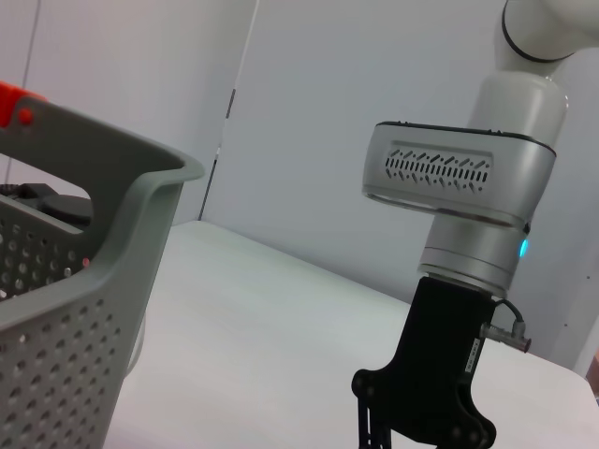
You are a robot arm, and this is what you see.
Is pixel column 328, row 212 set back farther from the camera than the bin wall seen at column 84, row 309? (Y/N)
Y
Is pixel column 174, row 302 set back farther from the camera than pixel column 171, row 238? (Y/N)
N
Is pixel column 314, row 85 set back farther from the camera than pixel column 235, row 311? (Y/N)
Y
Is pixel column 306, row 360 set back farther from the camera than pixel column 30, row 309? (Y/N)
Y
